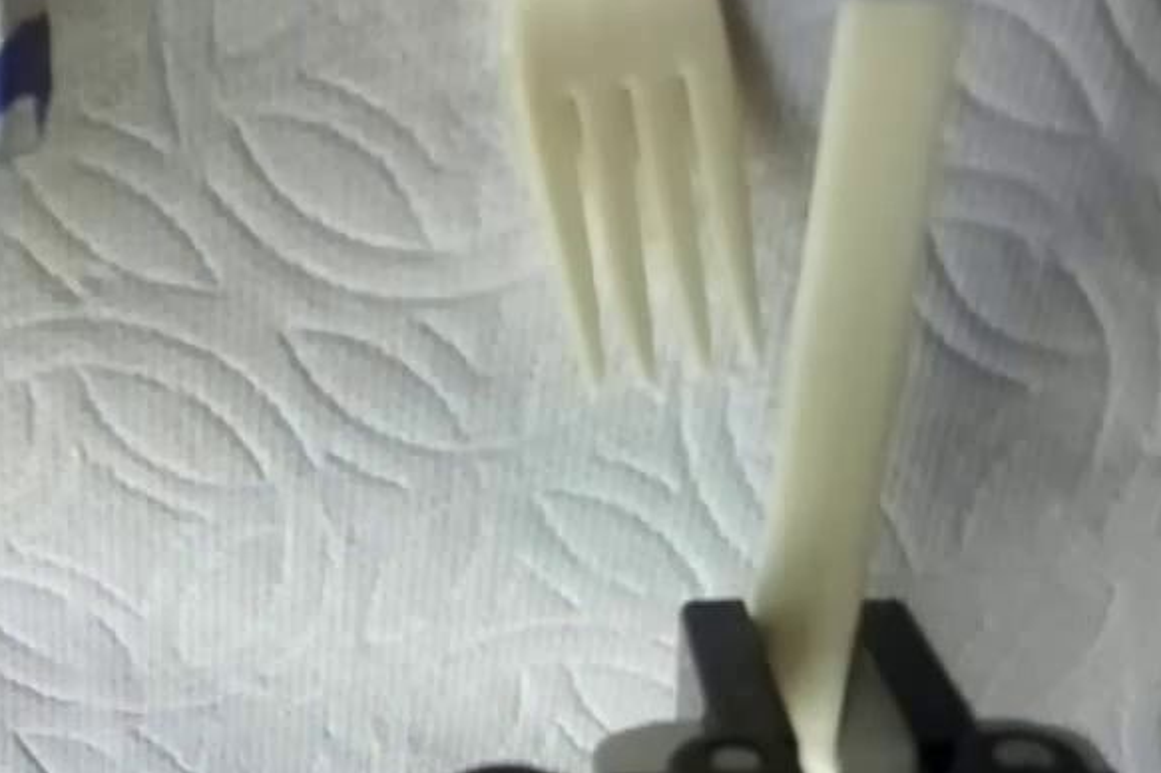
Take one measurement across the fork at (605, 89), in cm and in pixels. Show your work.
Actual span ≈ 2.5 cm
Edges: (511, 99), (733, 76)
Span in pixels = √((733 - 511)² + (99 - 76)²) = 223 px
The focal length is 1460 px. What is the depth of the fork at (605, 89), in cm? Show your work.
Distance = focal length · actual span / span in pixels = 1460 · 2.5 / 223 = 16.4 cm
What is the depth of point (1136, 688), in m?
0.195
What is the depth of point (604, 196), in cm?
17.0
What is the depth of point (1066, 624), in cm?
19.2
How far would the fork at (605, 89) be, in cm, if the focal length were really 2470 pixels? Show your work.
Distance = focal length · actual span / span in pixels = 2470 · 2.5 / 223 = 27.7 cm
